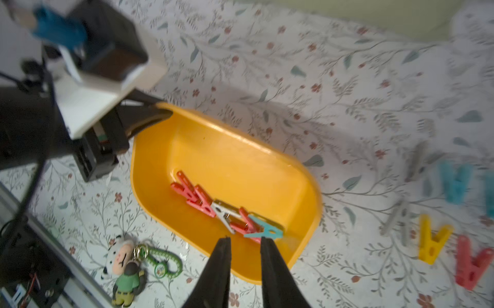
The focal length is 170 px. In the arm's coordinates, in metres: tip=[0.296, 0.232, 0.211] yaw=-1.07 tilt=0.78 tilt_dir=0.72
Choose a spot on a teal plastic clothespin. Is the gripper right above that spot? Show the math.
Teal plastic clothespin: at (271, 232)
Going straight down, the gripper lands at: (271, 222)
Error right in the image ≈ 0.001 m
Error up in the image ≈ -0.013 m
Image right, in the arm's axes = (cos(yaw), sin(yaw)) = (cos(-1.07), sin(-1.07)) = (0.480, -0.877)
Image up, in the arm's axes = (-sin(yaw), cos(yaw)) = (0.877, 0.480)
Move = error right × image right + error up × image up = 0.001 × (0.480, -0.877) + (-0.013) × (0.877, 0.480) = (-0.011, -0.007) m
New position = tip + move = (0.296, 0.232) + (-0.011, -0.007) = (0.285, 0.225) m
Distance to move = √((-0.011)² + (-0.007)²) = 0.013 m
Lined up (within 0.02 m)? 0.013 < 0.02, so yes
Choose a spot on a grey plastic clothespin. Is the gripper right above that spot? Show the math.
Grey plastic clothespin: at (400, 215)
Going straight down, the gripper lands at: (271, 222)
Error right in the image ≈ 0.174 m
Error up in the image ≈ 0.012 m
Image right, in the arm's axes = (cos(yaw), sin(yaw)) = (cos(-1.07), sin(-1.07)) = (0.480, -0.877)
Image up, in the arm's axes = (-sin(yaw), cos(yaw)) = (0.877, 0.480)
Move = error right × image right + error up × image up = 0.174 × (0.480, -0.877) + 0.012 × (0.877, 0.480) = (0.094, -0.147) m
New position = tip + move = (0.296, 0.232) + (0.094, -0.147) = (0.390, 0.085) m
Distance to move = √(0.094² + (-0.147)²) = 0.174 m
Lined up (within 0.02 m)? 0.174 ≥ 0.02, so no
